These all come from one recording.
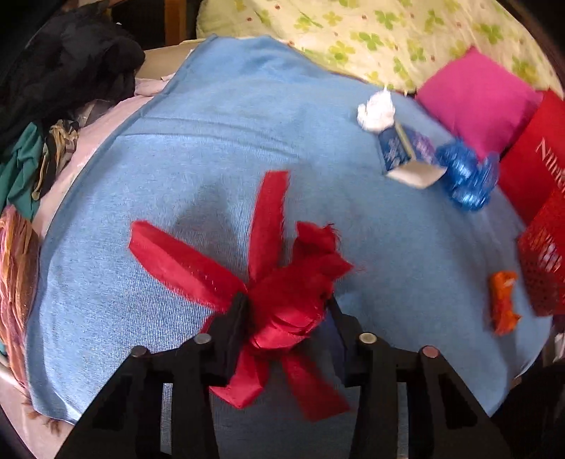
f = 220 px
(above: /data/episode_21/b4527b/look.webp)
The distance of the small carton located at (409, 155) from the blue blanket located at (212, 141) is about 0.217 m.
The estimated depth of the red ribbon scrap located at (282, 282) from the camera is 0.109 m.
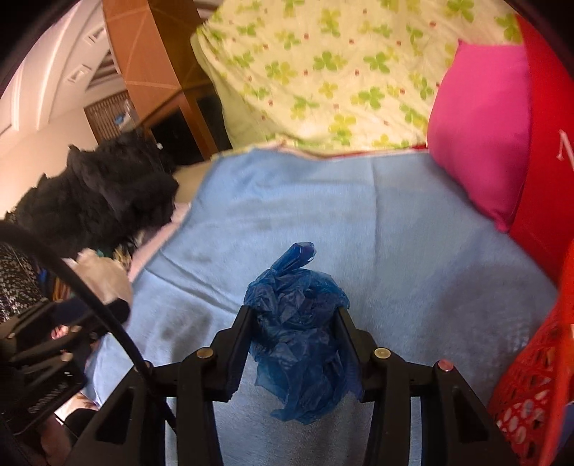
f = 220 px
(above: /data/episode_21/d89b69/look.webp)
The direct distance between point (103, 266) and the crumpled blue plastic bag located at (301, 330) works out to 0.147 m.
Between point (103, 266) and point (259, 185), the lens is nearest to point (103, 266).
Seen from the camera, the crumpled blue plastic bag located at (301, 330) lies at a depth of 0.103 m.
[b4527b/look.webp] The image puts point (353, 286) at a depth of 0.145 m.
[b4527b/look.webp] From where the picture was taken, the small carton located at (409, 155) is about 0.192 m away.
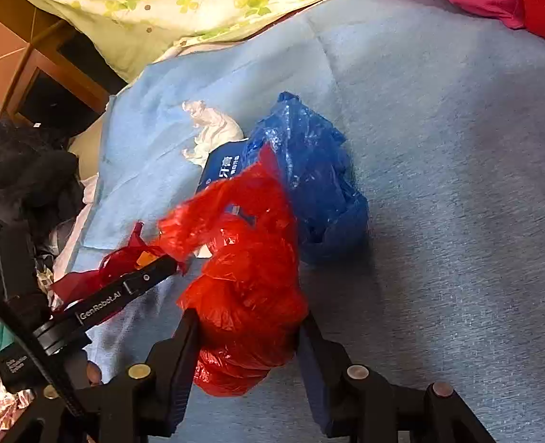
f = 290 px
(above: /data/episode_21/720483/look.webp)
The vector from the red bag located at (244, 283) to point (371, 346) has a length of 0.076 m.
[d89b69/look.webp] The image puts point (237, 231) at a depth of 0.433 m.
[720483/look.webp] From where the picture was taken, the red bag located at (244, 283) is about 0.104 m away.
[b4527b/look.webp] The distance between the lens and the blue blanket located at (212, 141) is 0.211 m.
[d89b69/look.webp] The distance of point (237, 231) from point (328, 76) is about 0.687 m.
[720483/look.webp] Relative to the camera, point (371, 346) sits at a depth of 0.130 m.
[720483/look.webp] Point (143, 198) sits 0.376 m from the camera.
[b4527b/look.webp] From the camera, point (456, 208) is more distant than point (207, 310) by 0.081 m.
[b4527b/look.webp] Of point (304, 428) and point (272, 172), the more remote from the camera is point (272, 172).
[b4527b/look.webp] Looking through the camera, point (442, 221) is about 0.192 m away.
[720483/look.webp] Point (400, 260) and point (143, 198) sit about 0.341 m from each other.
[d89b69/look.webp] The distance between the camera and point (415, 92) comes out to 0.515 m.
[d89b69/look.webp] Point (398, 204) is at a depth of 0.331 m.
